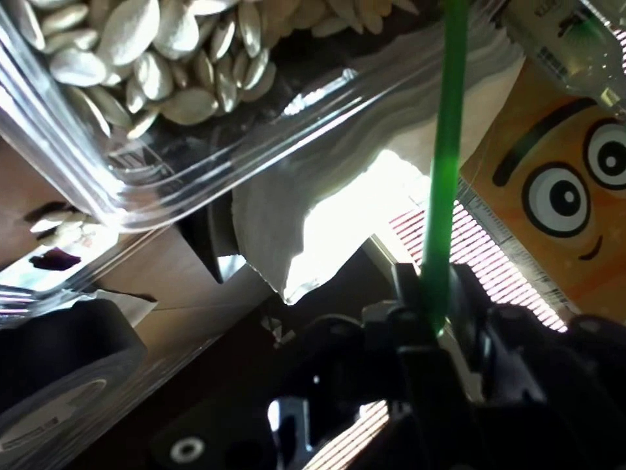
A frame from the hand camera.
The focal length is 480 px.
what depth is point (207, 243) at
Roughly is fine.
The depth is 32 centimetres.
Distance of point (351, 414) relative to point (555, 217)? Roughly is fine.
approx 39 centimetres
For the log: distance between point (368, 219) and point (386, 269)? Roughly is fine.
Close to 100 centimetres.
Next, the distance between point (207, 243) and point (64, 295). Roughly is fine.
That's roughly 9 centimetres.
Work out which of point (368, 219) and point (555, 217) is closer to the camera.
Point (368, 219) sits closer.
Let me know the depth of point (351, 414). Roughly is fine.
The camera is 12 centimetres from point (351, 414).
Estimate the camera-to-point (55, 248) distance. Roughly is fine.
Close to 26 centimetres.
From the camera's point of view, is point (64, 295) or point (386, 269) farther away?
That's point (386, 269).
